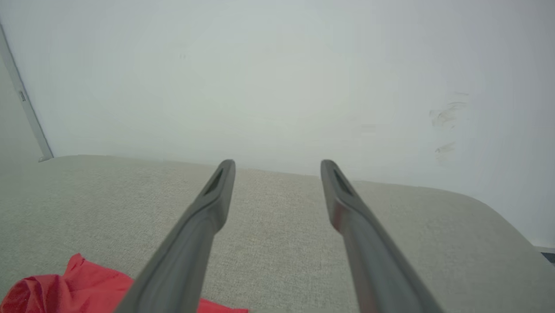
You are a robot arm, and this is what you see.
Q: Looking at this photo, is the spot at pixel (145, 33) or the spot at pixel (73, 151) farther from where the picture was taken?
A: The spot at pixel (73, 151).
Q: When you look at this photo, can you tell me which of the two, the spot at pixel (151, 180) or the spot at pixel (409, 53), is positioned farther away from the camera that took it?
A: The spot at pixel (409, 53) sits farther back.
Q: Report the depth value at the spot at pixel (514, 152). [cm]
A: Roughly 55.7cm from the viewpoint.
Q: What is the distance between the camera and the spot at pixel (145, 61), in cm?
A: Close to 65.5cm.
Q: how far away is the spot at pixel (423, 125) from the camera in this shot
[cm]
A: It's about 57.7cm away.
